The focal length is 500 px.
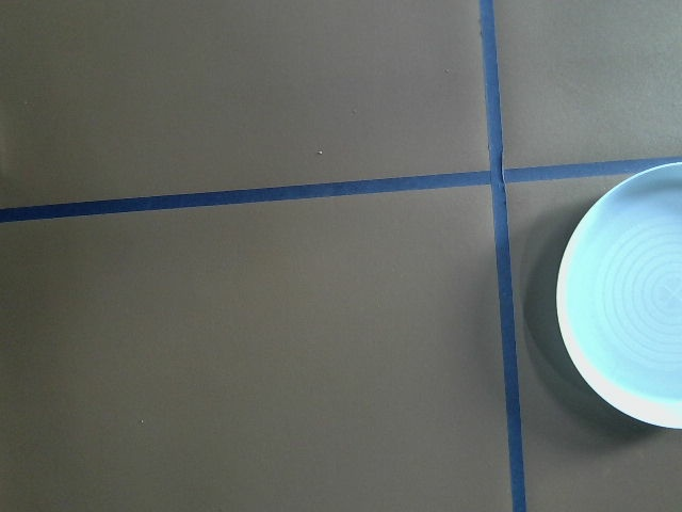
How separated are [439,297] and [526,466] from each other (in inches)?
5.59

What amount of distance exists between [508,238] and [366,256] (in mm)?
106

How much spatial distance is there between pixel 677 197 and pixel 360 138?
0.232 metres

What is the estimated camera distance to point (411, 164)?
370 millimetres

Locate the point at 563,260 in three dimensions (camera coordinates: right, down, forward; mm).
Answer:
(162, -3, 366)

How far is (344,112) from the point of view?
370 millimetres

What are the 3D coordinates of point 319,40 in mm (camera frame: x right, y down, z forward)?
(-16, -166, 369)

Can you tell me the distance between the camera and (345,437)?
375mm

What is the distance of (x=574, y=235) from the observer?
0.363 metres

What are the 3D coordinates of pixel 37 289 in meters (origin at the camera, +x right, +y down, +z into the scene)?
(-0.227, 0.018, 0.376)

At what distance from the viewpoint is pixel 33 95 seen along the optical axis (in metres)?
0.374

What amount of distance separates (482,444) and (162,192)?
30.3 cm

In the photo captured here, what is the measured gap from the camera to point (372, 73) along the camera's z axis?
369mm

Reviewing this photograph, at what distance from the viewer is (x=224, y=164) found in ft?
1.222

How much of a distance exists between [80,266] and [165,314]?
73 millimetres

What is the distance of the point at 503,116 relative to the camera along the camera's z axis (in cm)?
36.8

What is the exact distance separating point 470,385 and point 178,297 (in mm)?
227

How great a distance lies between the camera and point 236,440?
37.7 cm
